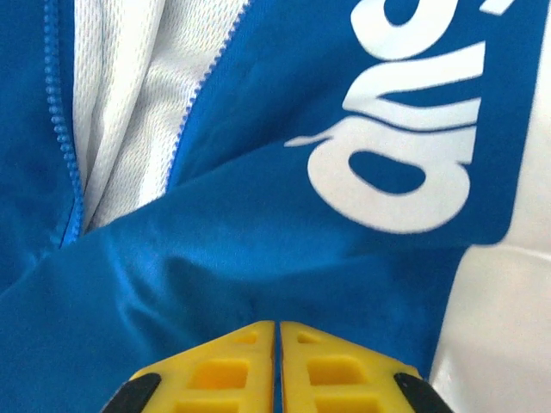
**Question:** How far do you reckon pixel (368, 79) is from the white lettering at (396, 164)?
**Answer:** 3.0cm

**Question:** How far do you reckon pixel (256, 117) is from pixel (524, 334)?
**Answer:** 10.7cm

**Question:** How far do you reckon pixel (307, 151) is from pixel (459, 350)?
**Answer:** 7.9cm

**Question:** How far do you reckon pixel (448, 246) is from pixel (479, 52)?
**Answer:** 6.0cm

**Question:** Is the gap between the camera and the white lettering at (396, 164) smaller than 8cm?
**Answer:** no

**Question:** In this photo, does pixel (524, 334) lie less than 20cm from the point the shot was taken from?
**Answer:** yes

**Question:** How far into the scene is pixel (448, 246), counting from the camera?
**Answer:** 10.2cm

